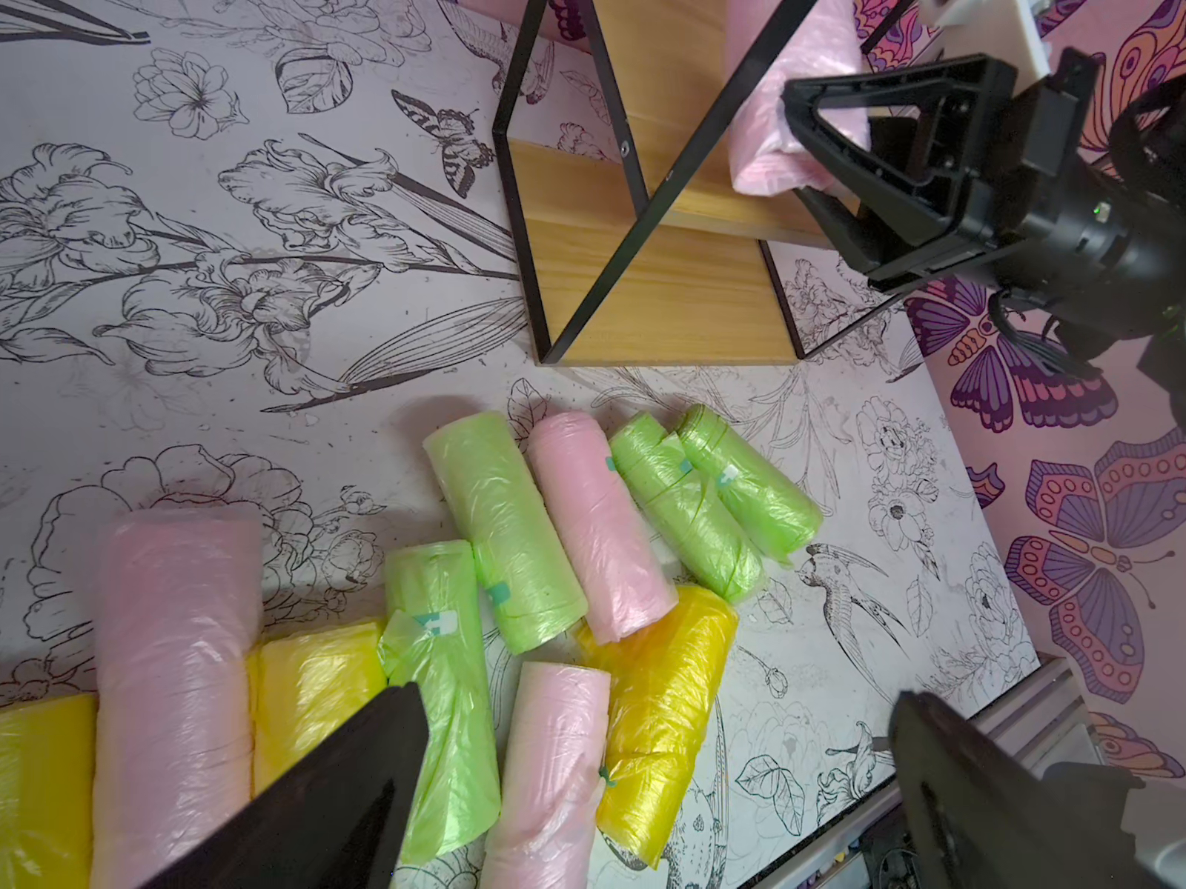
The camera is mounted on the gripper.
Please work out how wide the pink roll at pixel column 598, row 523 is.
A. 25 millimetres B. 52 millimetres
B
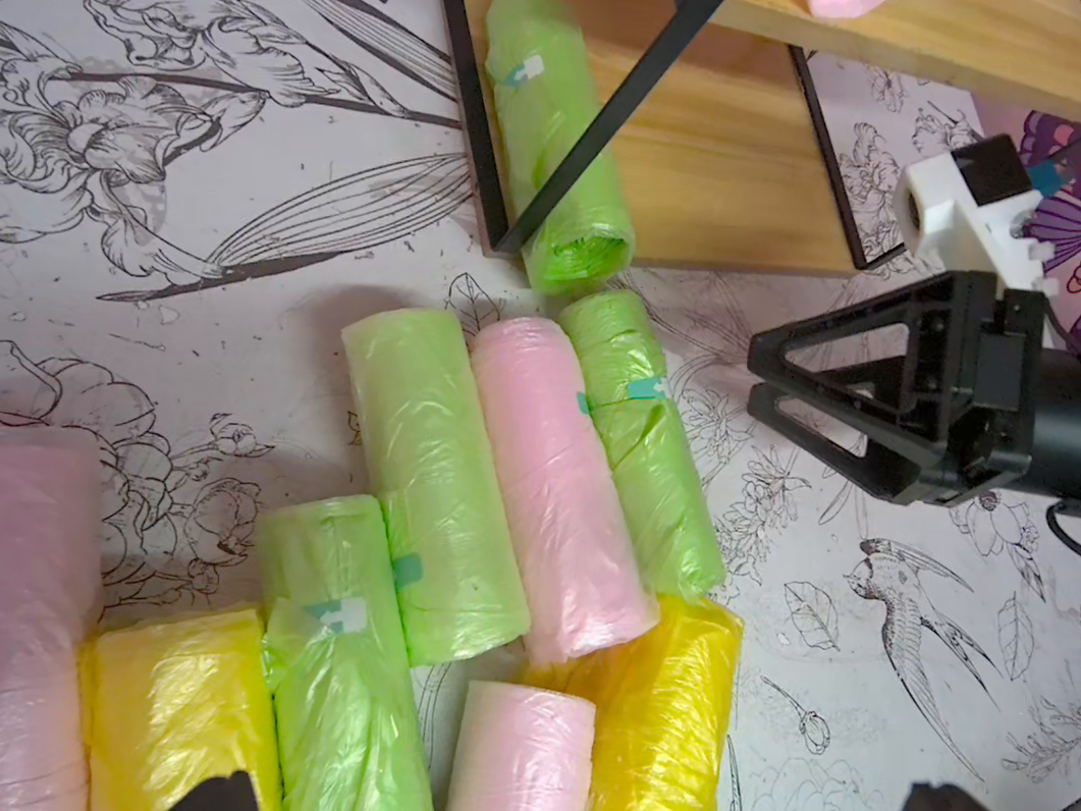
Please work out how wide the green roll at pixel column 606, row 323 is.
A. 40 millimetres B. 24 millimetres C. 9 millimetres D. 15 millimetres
A
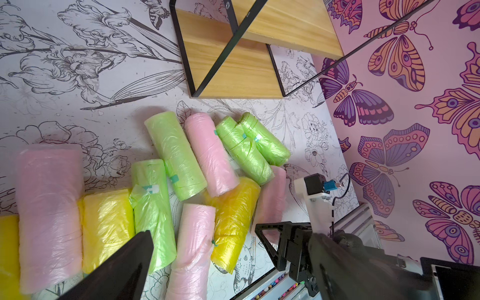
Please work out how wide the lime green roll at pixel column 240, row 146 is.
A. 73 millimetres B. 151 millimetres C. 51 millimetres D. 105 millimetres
C
